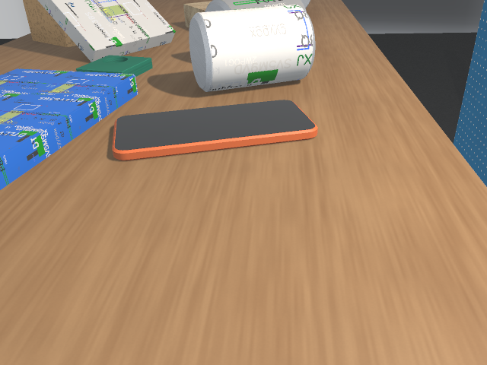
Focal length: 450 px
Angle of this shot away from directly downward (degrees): 61
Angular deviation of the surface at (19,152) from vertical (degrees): 0
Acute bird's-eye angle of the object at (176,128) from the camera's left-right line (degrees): 12
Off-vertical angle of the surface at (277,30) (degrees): 34
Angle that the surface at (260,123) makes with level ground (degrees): 0
